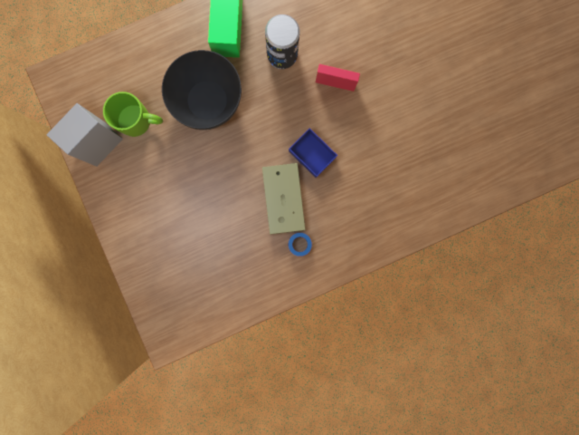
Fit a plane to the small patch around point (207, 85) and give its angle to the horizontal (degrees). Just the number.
2
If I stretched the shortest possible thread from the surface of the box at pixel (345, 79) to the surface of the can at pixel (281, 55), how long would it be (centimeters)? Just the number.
5.2
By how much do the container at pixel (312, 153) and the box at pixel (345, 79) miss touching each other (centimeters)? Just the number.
10.4
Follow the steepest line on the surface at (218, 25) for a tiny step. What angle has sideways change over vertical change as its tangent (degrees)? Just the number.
90
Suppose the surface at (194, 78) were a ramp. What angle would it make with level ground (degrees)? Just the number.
47
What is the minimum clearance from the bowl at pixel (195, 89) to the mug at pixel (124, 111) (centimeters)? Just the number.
2.4
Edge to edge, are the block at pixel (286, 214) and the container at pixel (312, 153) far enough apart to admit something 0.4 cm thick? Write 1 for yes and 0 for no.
1
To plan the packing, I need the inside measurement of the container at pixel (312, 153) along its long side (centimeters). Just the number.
7.7
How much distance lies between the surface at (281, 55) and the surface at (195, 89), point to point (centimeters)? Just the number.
20.1
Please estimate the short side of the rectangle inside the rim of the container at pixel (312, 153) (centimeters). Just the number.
5.7
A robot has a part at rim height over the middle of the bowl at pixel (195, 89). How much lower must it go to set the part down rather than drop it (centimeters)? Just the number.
7.8
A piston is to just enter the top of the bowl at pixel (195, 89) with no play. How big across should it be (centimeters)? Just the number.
15.1
